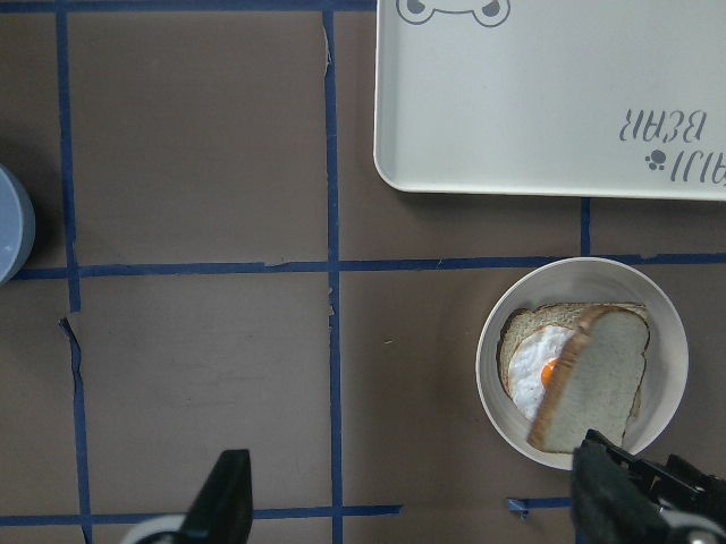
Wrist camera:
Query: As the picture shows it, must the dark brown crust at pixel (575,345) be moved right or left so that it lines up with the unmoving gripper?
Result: left
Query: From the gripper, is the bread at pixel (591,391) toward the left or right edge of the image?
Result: right
